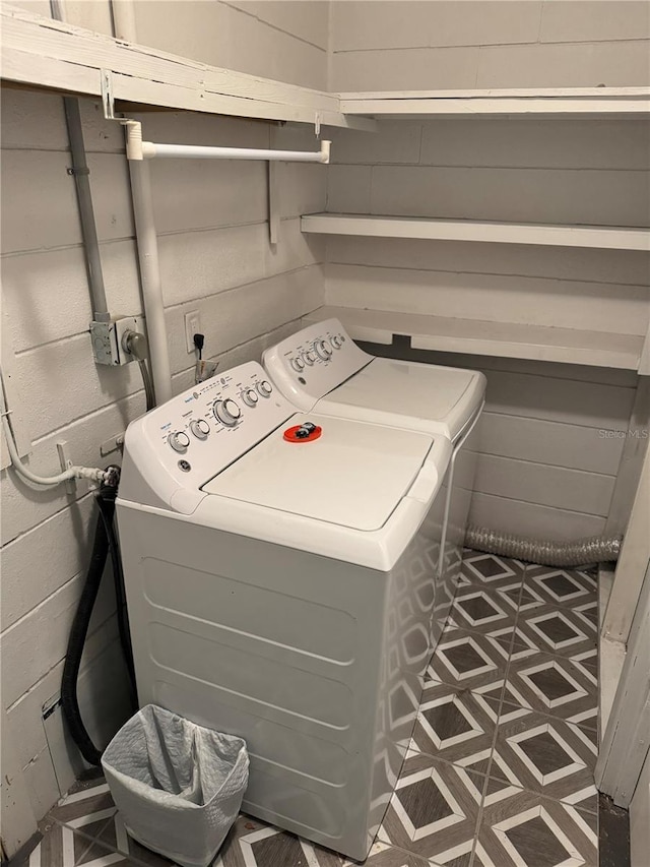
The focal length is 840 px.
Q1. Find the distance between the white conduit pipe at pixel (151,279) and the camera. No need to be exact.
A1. 2.1 m

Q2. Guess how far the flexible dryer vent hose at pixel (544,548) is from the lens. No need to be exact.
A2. 3.3 m

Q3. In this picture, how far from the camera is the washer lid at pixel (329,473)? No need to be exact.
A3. 2.1 m

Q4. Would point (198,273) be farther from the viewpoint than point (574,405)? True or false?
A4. False

